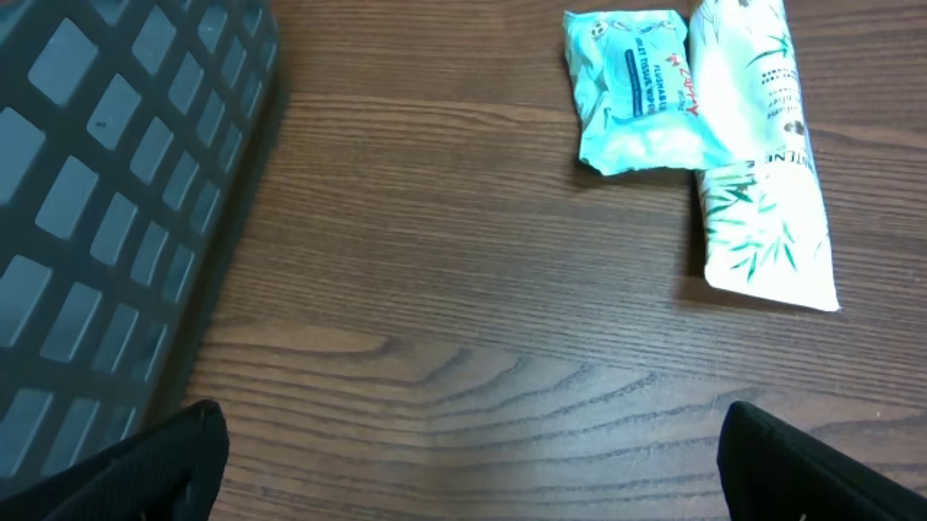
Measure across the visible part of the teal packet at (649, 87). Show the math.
Real size ≈ 6.5 cm
Opposite edges: (576, 98), (692, 82)
Size in the image = √((692 − 576)² + (98 − 82)²) = 117 px
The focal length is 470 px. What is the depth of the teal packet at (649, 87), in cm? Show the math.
Distance = focal length × real size / size in the image = 470 × 6.5 / 117 = 26.1 cm
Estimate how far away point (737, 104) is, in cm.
25.6
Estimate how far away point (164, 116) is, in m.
0.19
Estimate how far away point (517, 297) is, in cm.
25.2
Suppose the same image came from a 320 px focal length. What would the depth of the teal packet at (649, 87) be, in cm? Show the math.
Distance = focal length × real size / size in the image = 320 × 6.5 / 117 = 17.8 cm
